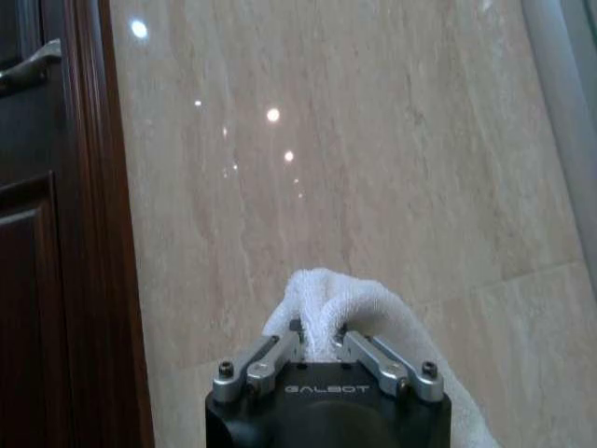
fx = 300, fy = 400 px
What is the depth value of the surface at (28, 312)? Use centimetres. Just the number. 49
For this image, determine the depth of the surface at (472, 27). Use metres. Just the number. 0.36
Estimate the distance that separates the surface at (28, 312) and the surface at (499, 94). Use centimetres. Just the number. 72
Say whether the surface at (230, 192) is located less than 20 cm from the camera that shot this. no
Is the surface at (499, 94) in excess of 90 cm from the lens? no
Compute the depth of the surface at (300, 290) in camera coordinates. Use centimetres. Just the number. 20
